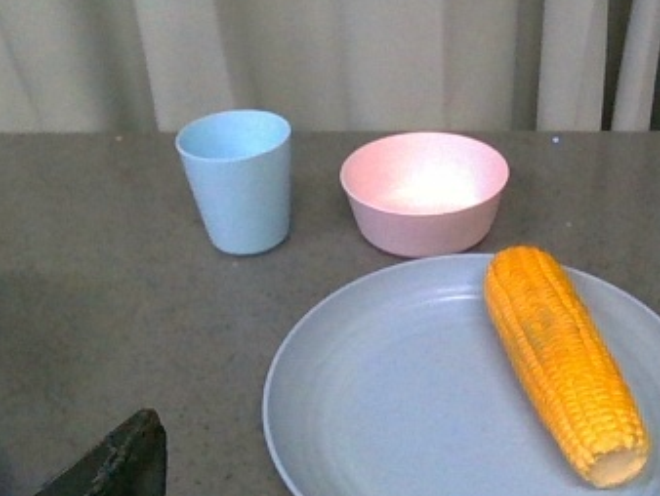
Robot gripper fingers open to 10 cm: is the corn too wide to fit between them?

No

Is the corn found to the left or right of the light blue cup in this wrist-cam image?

Right

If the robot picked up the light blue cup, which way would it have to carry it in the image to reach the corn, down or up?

Down

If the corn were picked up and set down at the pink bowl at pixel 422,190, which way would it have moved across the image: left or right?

Left

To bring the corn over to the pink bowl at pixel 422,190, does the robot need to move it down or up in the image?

Up

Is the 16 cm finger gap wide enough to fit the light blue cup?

Yes

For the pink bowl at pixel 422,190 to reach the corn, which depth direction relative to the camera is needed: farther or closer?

Closer

